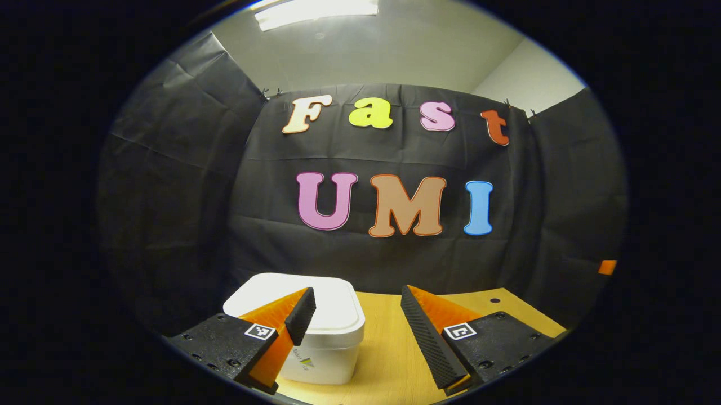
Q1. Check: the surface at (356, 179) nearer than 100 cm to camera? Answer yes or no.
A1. Yes

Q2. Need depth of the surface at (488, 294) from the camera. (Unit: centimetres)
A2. 57.1 cm

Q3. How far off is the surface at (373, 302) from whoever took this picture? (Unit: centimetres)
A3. 61.6 cm

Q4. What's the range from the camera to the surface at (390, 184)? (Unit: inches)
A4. 29.0 in

